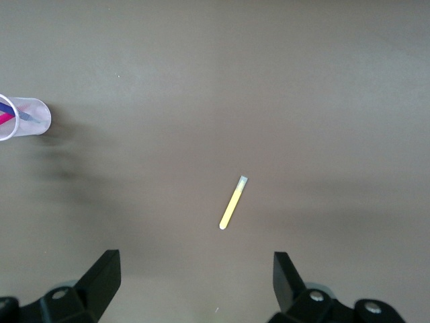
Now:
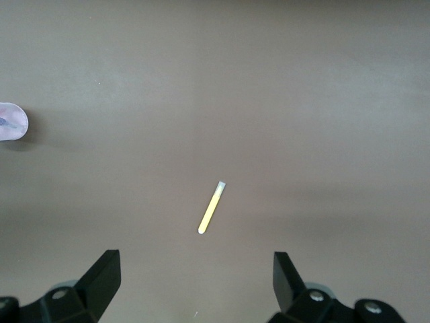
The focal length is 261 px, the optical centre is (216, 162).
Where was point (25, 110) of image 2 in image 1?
[48, 104]
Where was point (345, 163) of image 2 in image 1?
[376, 156]
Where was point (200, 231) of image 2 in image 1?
[221, 227]
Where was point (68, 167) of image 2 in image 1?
[90, 162]
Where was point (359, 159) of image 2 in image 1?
[392, 153]
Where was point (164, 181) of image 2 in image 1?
[184, 175]
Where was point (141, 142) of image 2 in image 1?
[161, 135]
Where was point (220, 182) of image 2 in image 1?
[242, 177]
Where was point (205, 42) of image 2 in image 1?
[226, 30]
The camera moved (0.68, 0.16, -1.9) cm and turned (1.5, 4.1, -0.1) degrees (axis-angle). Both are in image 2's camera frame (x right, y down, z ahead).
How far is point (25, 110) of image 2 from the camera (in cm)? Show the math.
Match in image 1: (48, 104)
Lens distortion: small
With the camera's turn undone = (48, 104) rotated by (-1.5, -4.1, 0.1) degrees = (21, 108)
Disparity in x = 21 − 25 = -4 px, too small to triangulate
Depth by eye ≈ 57.3 cm
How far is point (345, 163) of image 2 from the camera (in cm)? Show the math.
Match in image 1: (376, 156)
Lens distortion: small
With the camera's turn undone = (376, 156) rotated by (-1.5, -4.1, 0.1) degrees = (351, 163)
Disparity in x = 351 − 345 = 6 px, too small to triangulate
Depth by eye ≈ 60.3 cm
